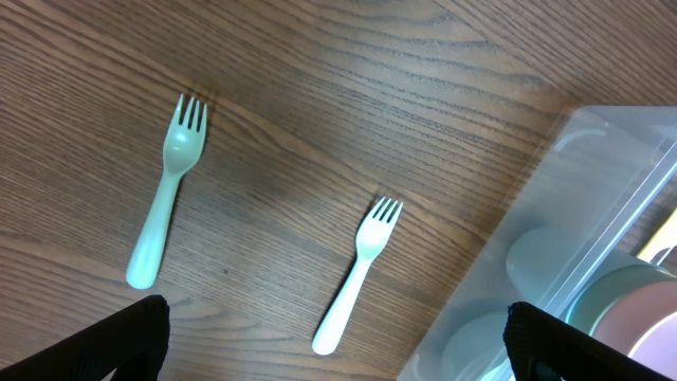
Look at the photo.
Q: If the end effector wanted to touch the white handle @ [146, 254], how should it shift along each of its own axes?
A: Left by 146 millimetres; down by 84 millimetres; forward by 140 millimetres.
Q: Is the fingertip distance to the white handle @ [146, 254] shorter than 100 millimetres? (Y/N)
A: N.
